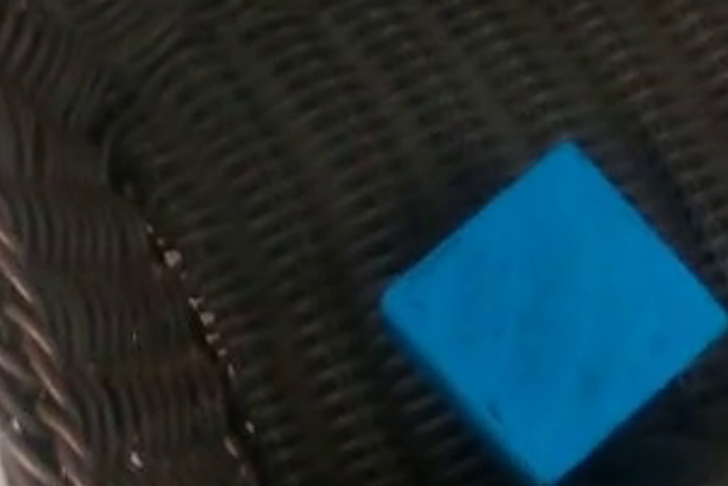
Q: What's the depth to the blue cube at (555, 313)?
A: 28.0 cm
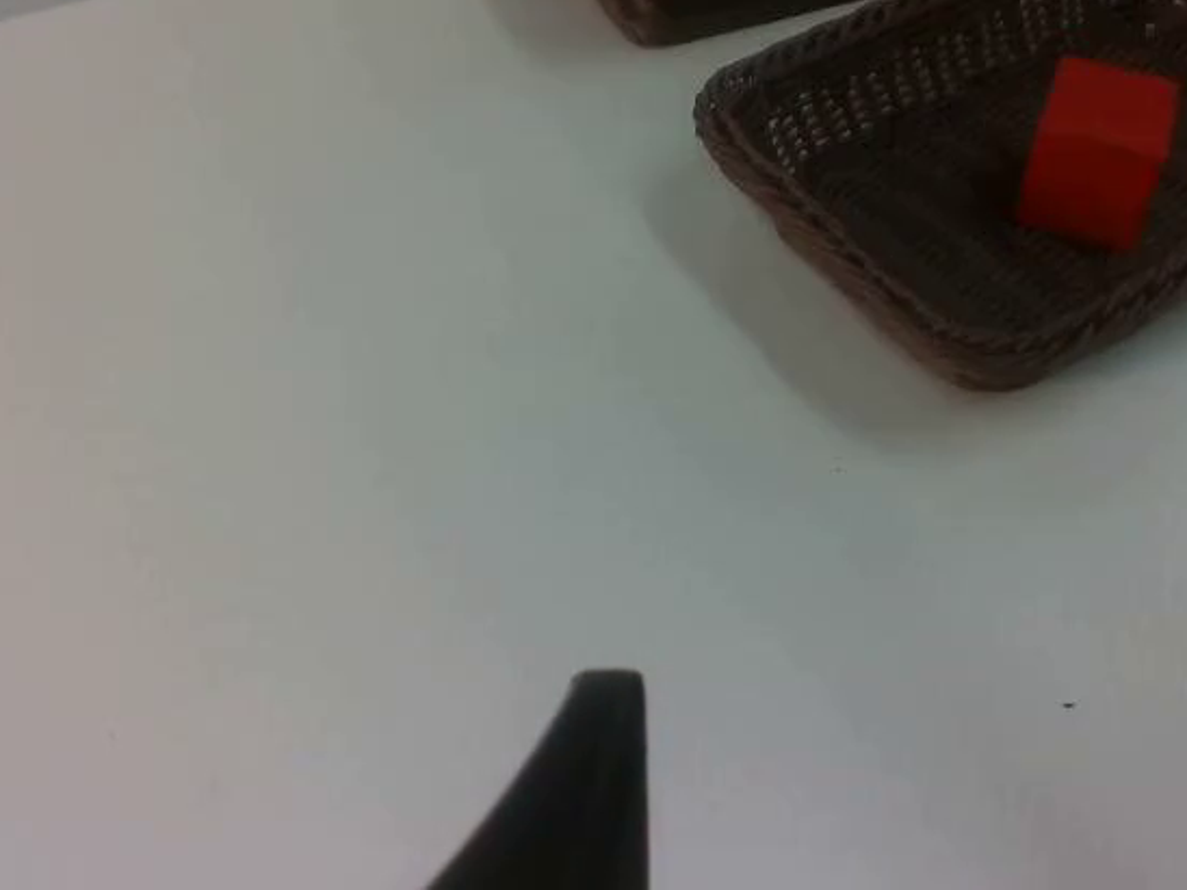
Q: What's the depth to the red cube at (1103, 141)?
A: 50.8 cm
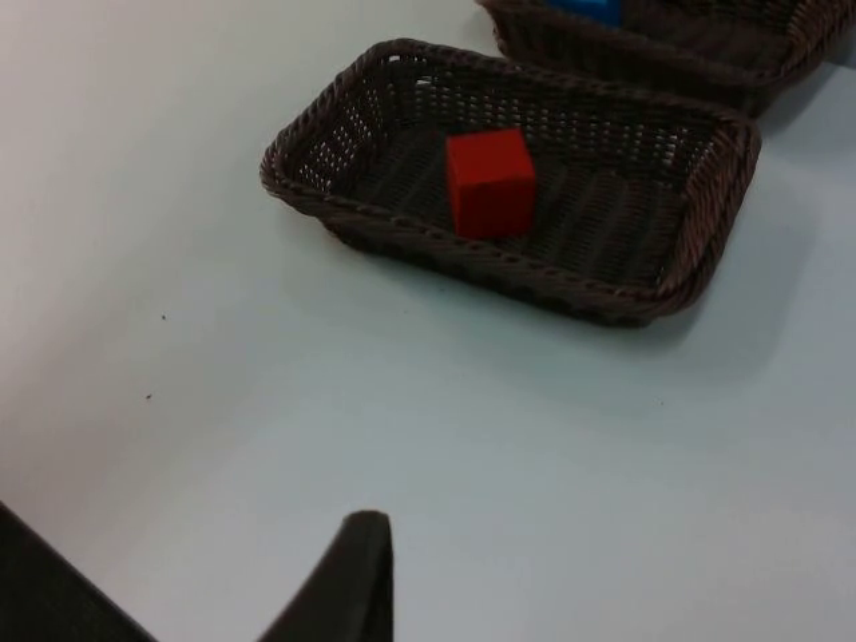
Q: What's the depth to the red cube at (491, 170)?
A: 51.2 cm
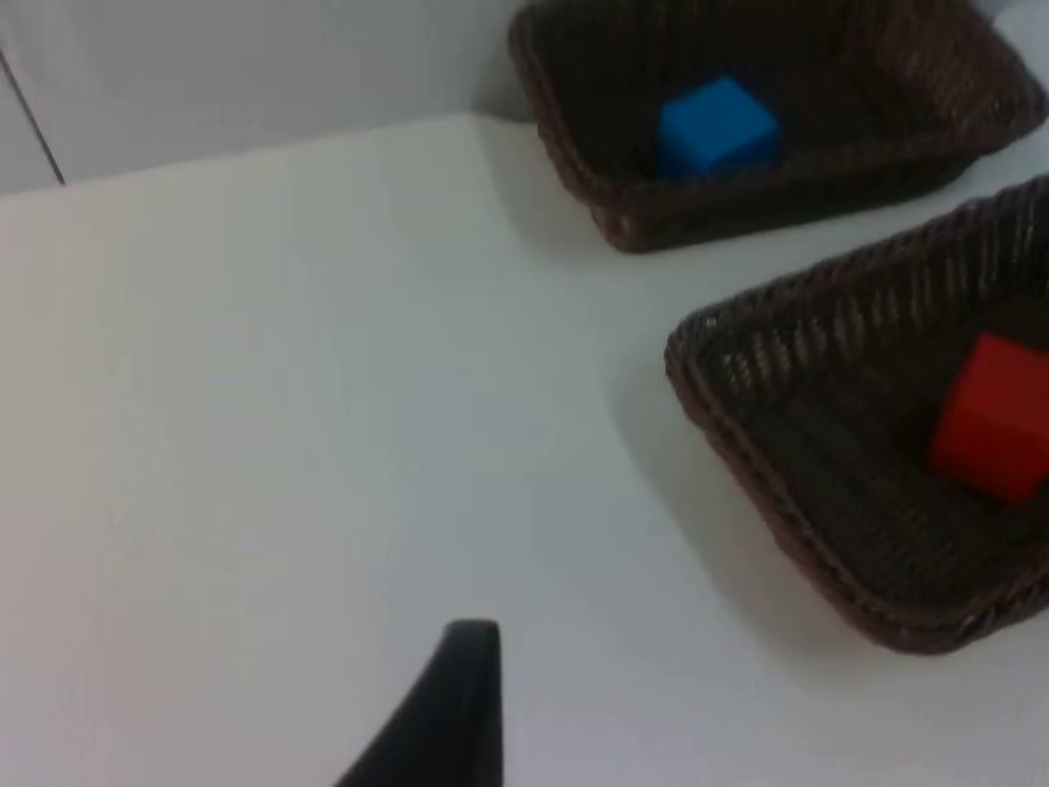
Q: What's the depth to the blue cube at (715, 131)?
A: 57.5 cm
